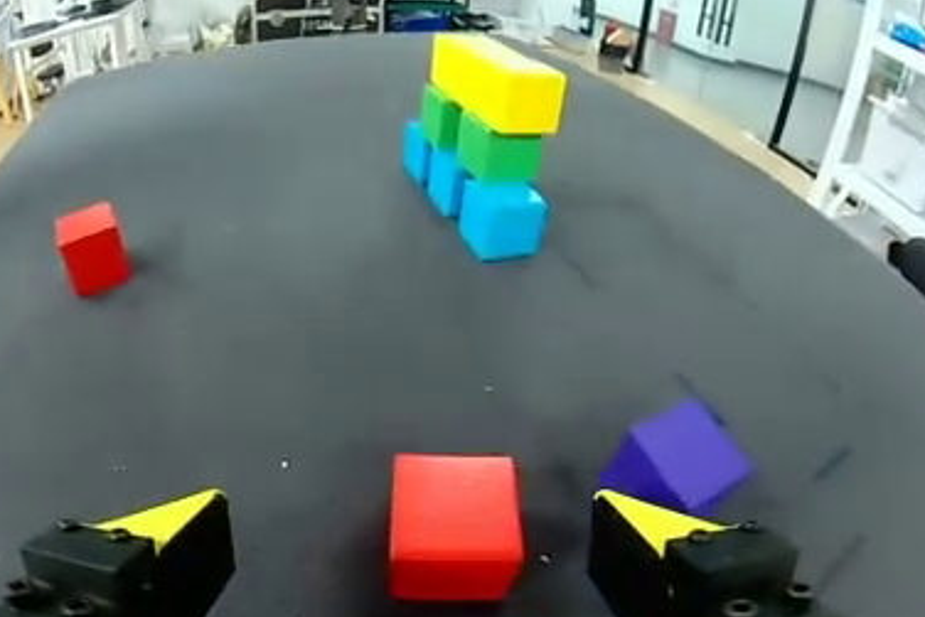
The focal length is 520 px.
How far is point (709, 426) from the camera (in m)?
0.136
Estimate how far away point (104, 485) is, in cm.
14.1
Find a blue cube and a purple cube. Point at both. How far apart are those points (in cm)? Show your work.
Blue cube: at (503, 212), depth ≈ 23.3 cm
Purple cube: at (677, 458), depth ≈ 12.8 cm
Offset across the image ≈ 9.4 cm
Depth offset = 23.3 − 12.8 = 10.5 cm
Total distance = √(offset across the image² + depth offset²) = √(9.4² + 10.5²) = 14.1 cm
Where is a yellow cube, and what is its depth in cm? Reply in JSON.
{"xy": [508, 89], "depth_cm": 21.1}
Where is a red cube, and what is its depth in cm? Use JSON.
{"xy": [453, 505], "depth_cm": 11.6}
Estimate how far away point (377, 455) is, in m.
0.161
